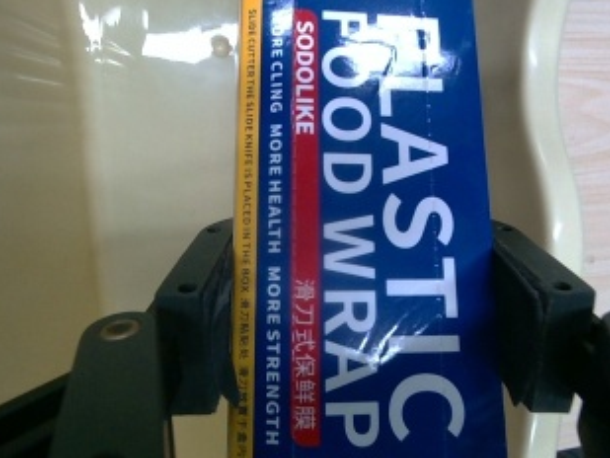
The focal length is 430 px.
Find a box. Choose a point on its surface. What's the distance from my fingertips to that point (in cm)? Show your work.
Where the fingertips would meet: pixel (350, 249), depth ≈ 11.4 cm
Box: pixel (380, 229), depth ≈ 8.5 cm
Ahead = object depth - fingertip depth = 8.5 - 11.4 = -2.9 cm
Right of the fingertips ≈ 0.3 cm
Down from the fingertips ≈ -0.6 cm
Distance = √(ahead² + right² + down²) = √((-2.9)² + 0.3² + (-0.6)²) = 3.0 cm
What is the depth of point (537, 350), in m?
0.074
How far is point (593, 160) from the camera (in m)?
0.269
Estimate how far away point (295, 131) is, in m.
0.087
